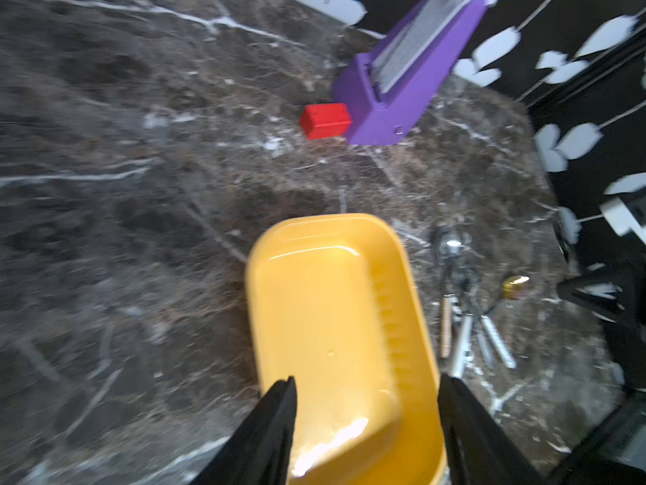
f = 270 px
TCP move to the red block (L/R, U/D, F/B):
4.7 cm left, then 5.6 cm up, then 30.0 cm forward
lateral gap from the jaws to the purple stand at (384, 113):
2.7 cm right
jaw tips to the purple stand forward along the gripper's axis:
31.9 cm
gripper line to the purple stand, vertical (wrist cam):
6.1 cm up
